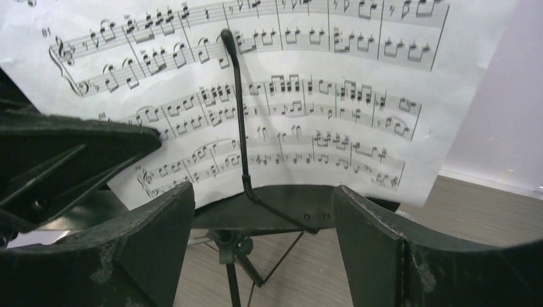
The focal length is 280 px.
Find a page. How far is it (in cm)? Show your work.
Pixel: (362, 68)
Edge pixels: (34, 104), (469, 104)
Size in pixels = 469 − 34 = 435 px
Actual size ≈ 18.9 cm
Depth = focal length × actual size / size in pixels = 280 × 18.9 / 435 = 12.2 cm
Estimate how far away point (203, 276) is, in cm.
62.7
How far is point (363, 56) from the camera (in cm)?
12.0
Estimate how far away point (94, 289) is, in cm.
6.4
